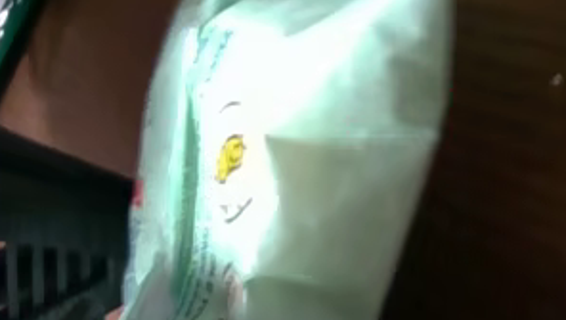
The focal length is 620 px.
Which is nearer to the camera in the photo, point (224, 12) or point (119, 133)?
point (224, 12)

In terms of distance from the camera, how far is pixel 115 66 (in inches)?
6.20

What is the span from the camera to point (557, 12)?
0.282 ft

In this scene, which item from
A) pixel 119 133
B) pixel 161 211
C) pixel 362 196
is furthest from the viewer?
pixel 119 133

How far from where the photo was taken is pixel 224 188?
0.08 meters

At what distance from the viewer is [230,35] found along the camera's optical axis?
88 millimetres

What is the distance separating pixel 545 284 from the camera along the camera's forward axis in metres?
0.09

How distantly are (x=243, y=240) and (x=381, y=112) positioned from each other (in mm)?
23

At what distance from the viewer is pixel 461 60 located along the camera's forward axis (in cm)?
9.5

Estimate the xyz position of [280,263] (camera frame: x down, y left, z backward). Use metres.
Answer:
(0.012, 0.001, -0.077)

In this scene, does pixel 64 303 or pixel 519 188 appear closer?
pixel 519 188

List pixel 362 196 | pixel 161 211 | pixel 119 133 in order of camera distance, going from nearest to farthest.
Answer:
pixel 362 196
pixel 161 211
pixel 119 133

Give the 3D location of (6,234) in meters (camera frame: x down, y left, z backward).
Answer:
(0.013, 0.048, -0.105)

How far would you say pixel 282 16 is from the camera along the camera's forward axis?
8.5cm

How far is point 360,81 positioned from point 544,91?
2.8cm

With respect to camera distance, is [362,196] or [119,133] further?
[119,133]

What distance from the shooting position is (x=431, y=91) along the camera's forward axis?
7.8 cm

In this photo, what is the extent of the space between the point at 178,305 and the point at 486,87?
5.4cm

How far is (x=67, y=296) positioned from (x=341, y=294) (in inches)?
2.49

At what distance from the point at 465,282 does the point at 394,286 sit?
12mm

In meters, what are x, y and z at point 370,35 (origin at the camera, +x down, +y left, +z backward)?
(-0.015, -0.010, -0.075)

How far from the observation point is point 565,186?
8.6cm

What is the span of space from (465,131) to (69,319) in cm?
6.3
